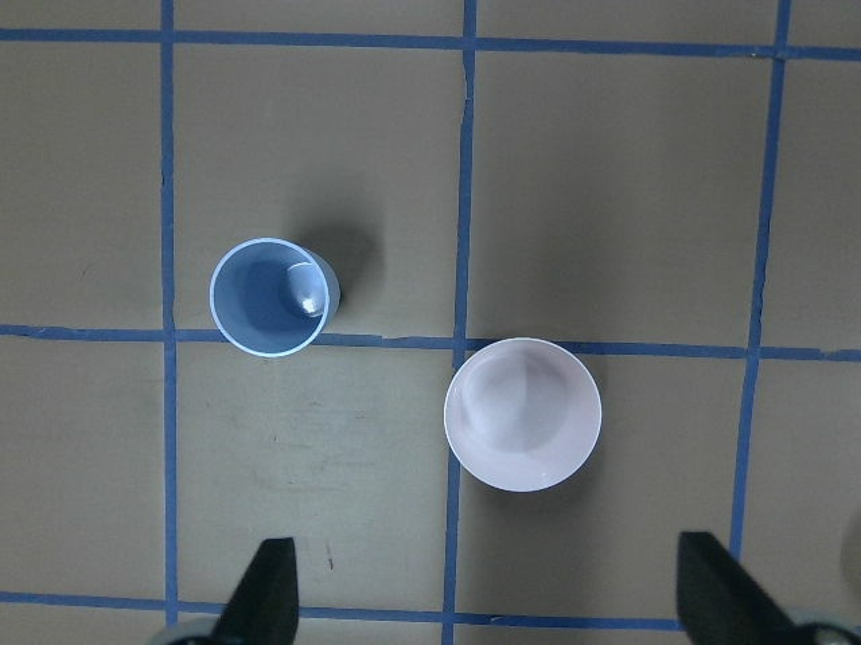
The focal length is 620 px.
Q1. What is the depth gap between the gripper fingertips and the pale pink bowl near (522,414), along the approach direction only, in cm? Round it.
A1. Roughly 35 cm.

Q2. Estimate the left/right move needed to align the gripper with the pale pink bowl. (in cm) Round it.
A2. 6 cm to the right.

